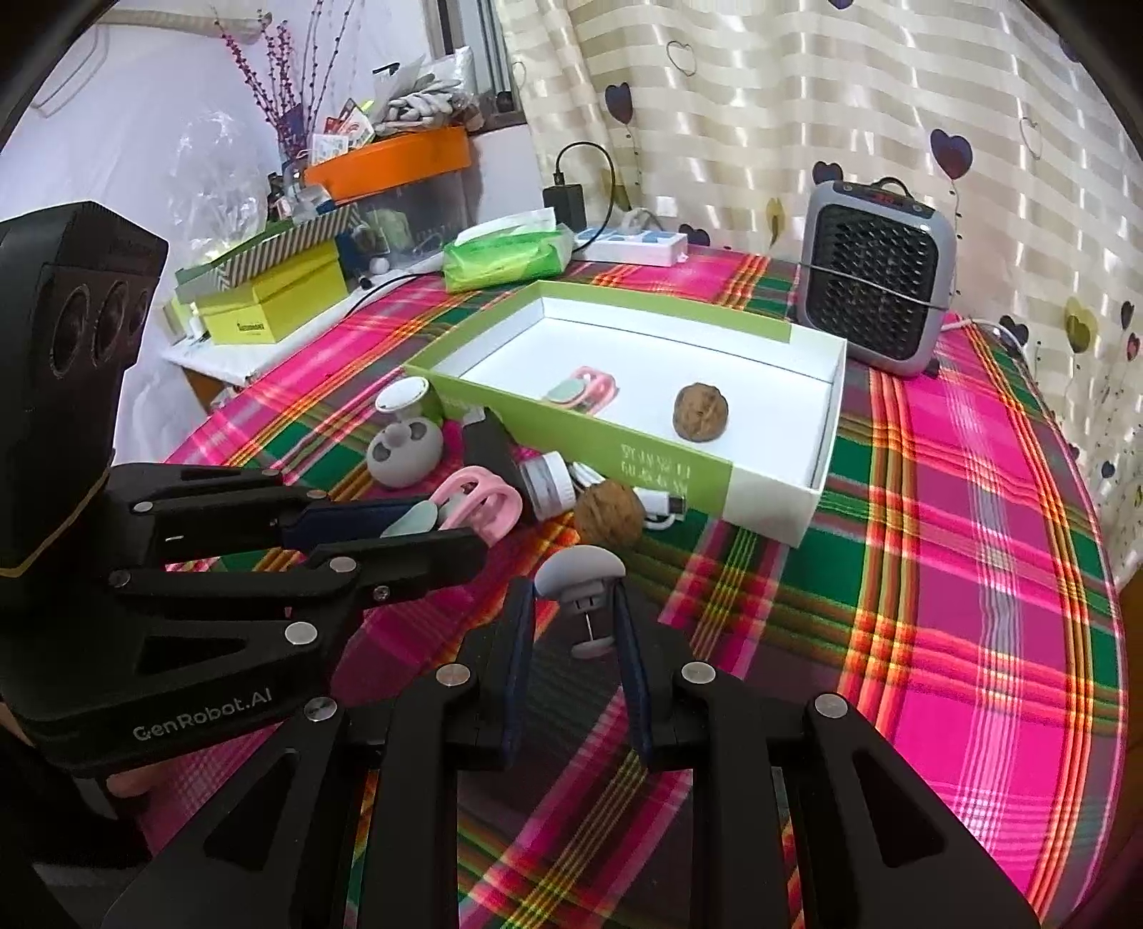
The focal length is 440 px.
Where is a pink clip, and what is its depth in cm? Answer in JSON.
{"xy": [490, 511], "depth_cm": 14.2}
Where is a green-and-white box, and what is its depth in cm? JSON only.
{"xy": [779, 375], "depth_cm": 26.2}
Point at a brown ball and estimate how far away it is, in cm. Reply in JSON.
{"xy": [700, 408], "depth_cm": 20.9}
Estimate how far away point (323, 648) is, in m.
0.074
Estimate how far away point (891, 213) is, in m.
0.189
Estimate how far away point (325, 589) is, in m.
0.087
